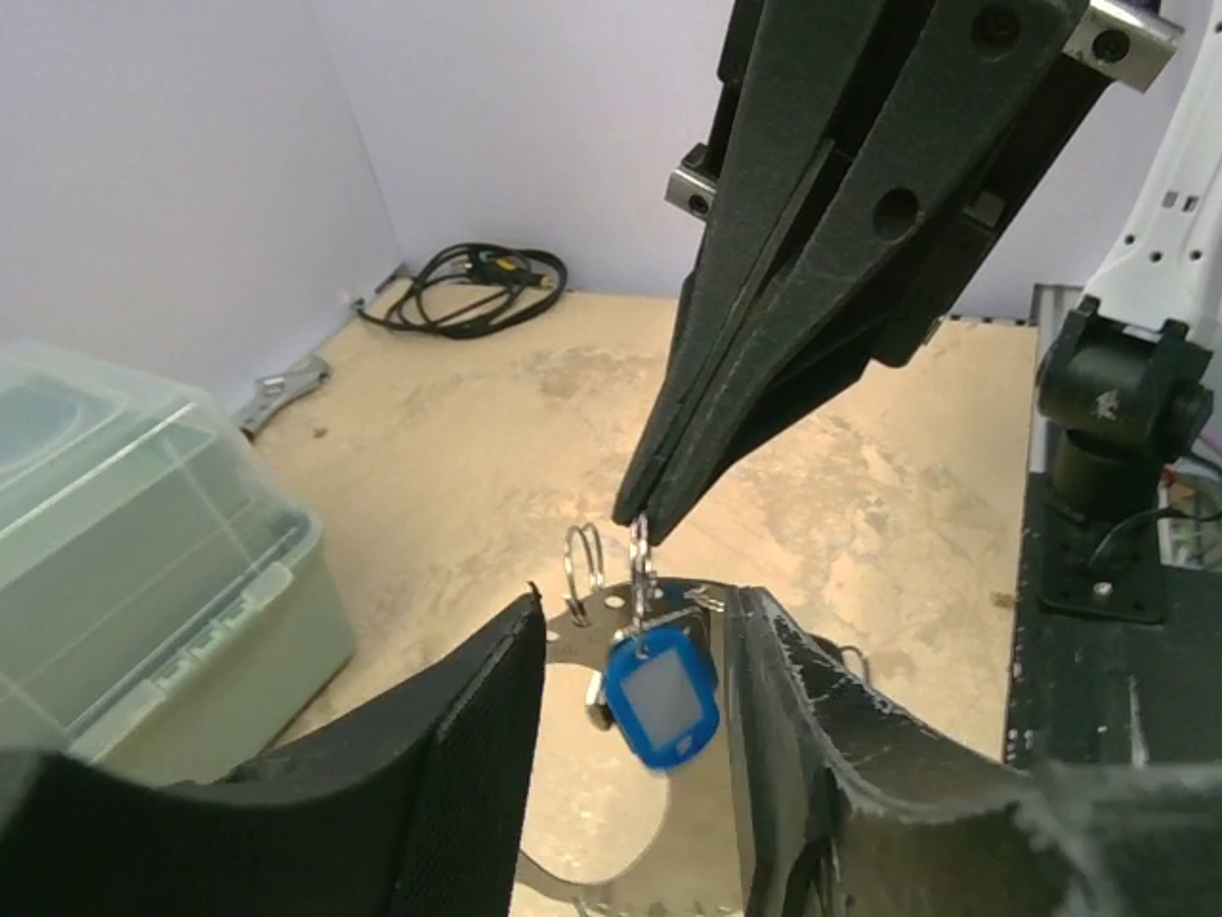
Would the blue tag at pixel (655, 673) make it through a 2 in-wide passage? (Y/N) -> Y
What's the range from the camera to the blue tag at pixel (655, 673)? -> 6.2 in
